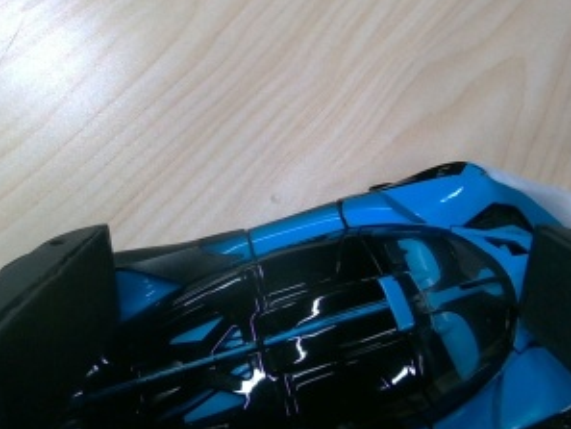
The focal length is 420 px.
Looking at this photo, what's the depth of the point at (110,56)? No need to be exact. Along the camera's viewing axis, the point at (110,56) is 16 centimeters out.
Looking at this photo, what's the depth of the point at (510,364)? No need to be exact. Along the camera's viewing axis, the point at (510,364) is 9 centimeters out.
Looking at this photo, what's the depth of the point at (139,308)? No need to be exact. Along the camera's viewing axis, the point at (139,308) is 8 centimeters out.
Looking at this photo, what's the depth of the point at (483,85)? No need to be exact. Along the camera's viewing axis, the point at (483,85) is 16 centimeters out.
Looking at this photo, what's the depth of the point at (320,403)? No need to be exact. Along the camera's viewing axis, the point at (320,403) is 8 centimeters out.
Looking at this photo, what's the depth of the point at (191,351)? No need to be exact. Along the camera's viewing axis, the point at (191,351) is 8 centimeters out.
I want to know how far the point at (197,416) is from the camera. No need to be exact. The point at (197,416) has a depth from the camera of 8 centimeters.
